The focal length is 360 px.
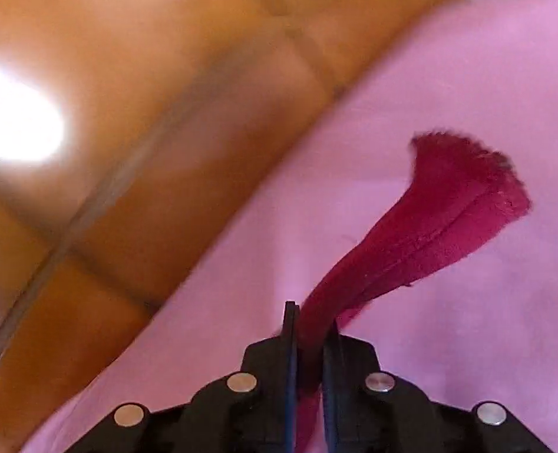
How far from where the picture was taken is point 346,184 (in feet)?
1.004

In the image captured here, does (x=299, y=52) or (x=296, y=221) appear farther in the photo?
(x=299, y=52)

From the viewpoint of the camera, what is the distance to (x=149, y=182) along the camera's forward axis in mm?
432

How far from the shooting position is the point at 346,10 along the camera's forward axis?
434 millimetres

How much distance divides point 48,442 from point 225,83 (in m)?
0.570

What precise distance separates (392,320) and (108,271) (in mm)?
390

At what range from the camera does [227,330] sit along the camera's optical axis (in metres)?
0.292

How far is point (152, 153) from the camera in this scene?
420 millimetres

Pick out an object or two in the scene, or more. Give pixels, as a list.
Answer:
- sleeve (428, 230)

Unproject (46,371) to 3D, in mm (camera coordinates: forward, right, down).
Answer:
(456, -372, 231)

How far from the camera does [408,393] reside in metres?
0.067

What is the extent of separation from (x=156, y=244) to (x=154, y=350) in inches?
6.34

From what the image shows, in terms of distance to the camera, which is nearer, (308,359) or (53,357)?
(308,359)

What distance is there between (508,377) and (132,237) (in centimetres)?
43.7

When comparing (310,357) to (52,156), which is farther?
(52,156)

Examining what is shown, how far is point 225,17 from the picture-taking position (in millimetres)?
389

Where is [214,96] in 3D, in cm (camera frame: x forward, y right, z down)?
(42.2, -8.1, -15.9)

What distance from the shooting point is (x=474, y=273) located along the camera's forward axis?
181 mm
